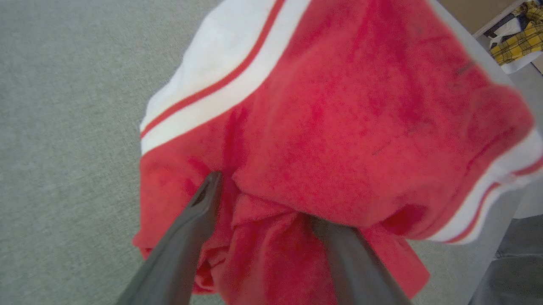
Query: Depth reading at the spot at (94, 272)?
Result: 11.1cm.
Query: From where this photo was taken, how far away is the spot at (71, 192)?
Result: 12.3cm.
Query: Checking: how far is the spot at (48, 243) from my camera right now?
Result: 11.0cm.
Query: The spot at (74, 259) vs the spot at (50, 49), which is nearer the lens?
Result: The spot at (74, 259).
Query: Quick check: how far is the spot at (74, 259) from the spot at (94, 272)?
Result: 1.4cm.
